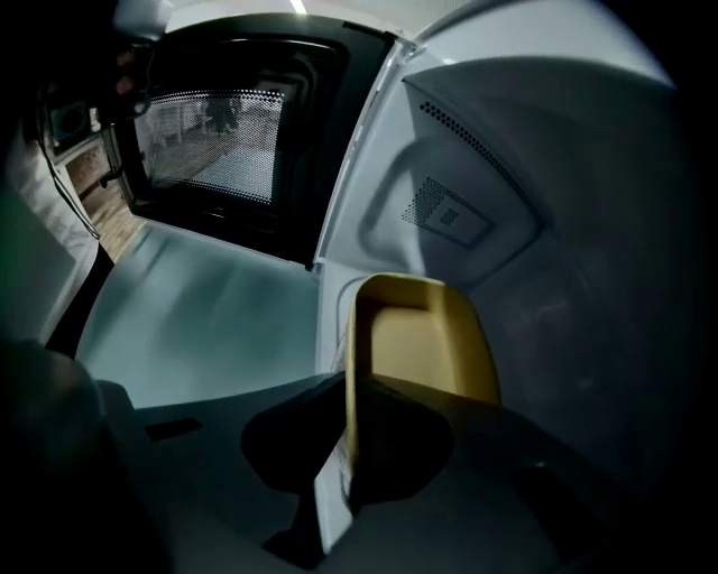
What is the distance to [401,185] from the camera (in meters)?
0.139

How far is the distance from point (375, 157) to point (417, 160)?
1.47 inches

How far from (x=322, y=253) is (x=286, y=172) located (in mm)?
103

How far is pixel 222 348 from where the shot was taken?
0.151 meters

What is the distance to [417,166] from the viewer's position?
0.397 feet

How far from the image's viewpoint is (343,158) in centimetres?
11.9

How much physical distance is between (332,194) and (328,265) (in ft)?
0.306

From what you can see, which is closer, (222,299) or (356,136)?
(356,136)

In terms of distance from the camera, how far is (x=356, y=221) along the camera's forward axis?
168mm

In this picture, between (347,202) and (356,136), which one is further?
(347,202)

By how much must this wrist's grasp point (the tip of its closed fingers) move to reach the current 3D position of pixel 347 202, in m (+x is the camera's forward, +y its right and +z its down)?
(0.043, -0.002, -0.134)

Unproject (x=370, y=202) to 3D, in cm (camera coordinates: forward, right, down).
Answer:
(14.9, 1.3, -8.1)

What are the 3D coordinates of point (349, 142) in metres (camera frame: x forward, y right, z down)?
(0.108, -0.006, -0.113)

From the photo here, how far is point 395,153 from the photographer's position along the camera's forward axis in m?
0.107

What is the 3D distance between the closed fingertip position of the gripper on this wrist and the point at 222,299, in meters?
0.175

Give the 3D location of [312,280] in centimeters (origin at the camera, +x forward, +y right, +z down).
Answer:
(22.8, -6.1, -1.0)

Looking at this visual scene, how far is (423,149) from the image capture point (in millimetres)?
105

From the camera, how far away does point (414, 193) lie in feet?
0.486

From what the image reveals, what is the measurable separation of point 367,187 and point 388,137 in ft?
0.151

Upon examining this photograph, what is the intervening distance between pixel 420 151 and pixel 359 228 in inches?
3.68

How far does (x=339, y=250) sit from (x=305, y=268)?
6.2 cm

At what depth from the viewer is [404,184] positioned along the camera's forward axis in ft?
0.455
